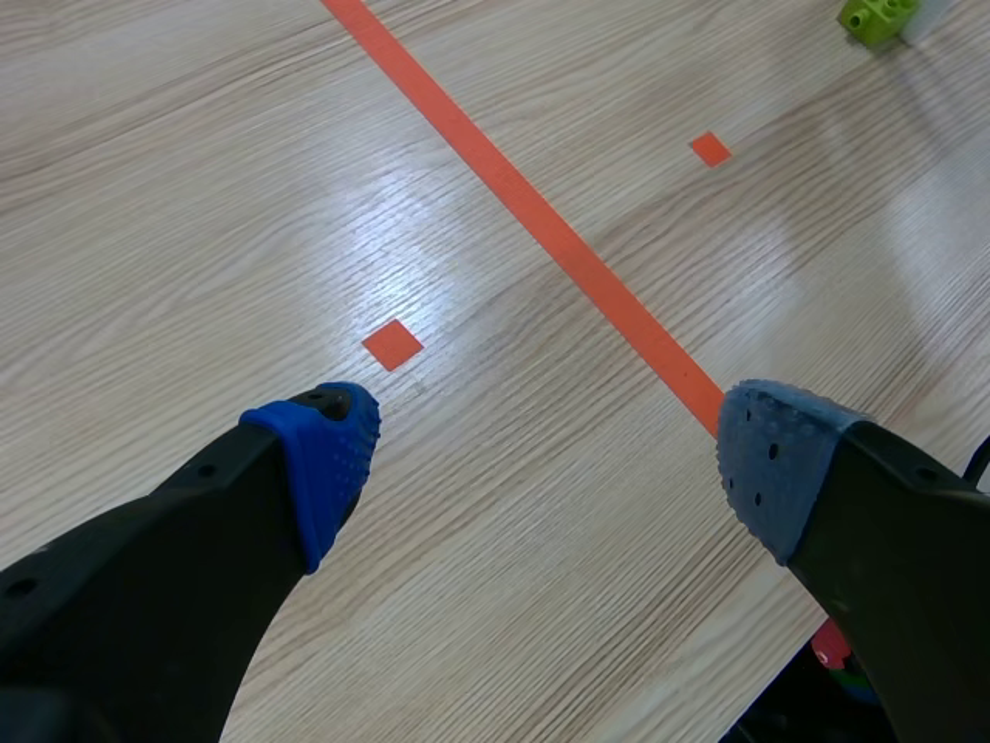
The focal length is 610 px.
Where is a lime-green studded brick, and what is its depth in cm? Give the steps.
Position in the image: (874, 22)
Edges: (840, 22), (905, 22)
Size in the image = 905 - 840 = 65 px
Physical size ≈ 3.8 cm
Depth = focal length * physical size / size in the image = 610 * 3.8 / 65 = 35.7 cm
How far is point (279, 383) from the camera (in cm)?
26.1
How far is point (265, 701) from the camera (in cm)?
21.8
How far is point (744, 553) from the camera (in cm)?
25.9
